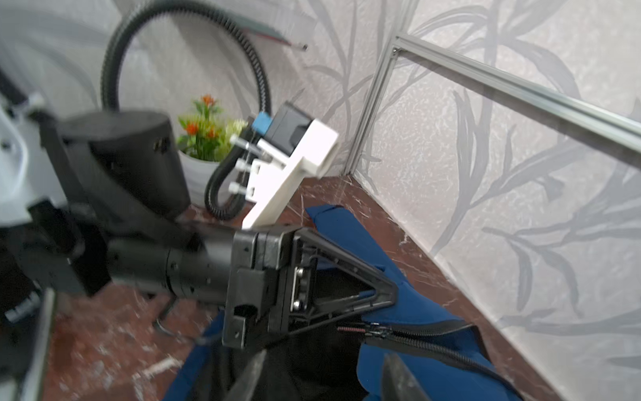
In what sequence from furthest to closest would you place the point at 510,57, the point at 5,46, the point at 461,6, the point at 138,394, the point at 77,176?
the point at 461,6, the point at 510,57, the point at 5,46, the point at 138,394, the point at 77,176

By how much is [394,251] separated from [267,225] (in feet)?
1.710

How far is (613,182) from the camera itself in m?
0.431

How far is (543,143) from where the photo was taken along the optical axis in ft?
1.651

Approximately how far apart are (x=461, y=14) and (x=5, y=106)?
2.473ft

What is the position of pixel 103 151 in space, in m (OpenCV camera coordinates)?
(-0.116, -0.024, 0.145)

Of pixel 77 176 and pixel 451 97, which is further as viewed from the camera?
pixel 451 97

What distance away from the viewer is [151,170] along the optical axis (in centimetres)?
16.1

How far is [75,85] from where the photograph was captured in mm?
503

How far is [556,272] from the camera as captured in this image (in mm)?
496

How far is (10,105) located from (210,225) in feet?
0.436

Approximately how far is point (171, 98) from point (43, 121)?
467 millimetres

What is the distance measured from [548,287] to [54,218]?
712 mm

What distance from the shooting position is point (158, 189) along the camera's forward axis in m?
0.167

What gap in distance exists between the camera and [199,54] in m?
0.571

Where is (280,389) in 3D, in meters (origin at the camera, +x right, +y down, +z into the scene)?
(-0.051, 0.226, 0.332)

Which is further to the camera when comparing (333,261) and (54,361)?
(54,361)

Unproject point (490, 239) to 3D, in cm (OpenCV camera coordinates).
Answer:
(37.9, 8.3, 58.9)

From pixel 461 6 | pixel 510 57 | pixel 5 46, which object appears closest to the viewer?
pixel 5 46

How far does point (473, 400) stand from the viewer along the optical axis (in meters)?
0.162

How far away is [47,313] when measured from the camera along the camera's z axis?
1.136 ft

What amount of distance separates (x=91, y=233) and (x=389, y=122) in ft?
2.474

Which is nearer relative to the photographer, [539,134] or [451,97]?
[539,134]
